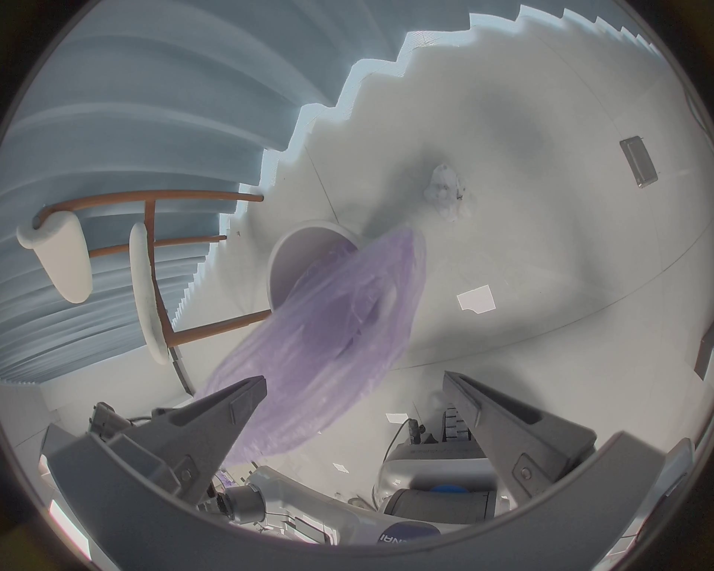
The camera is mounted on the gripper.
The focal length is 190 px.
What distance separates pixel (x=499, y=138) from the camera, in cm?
I'd estimate 27.6 cm.
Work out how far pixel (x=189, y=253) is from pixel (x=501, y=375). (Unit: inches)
Approximately 52.9 in.
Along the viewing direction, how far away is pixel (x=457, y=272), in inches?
It's 14.6 in away.
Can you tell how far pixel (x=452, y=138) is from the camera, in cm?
Somewhere near 32.0 cm.
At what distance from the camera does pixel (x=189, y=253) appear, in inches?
Around 31.9 in.
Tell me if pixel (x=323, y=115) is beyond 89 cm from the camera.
No.
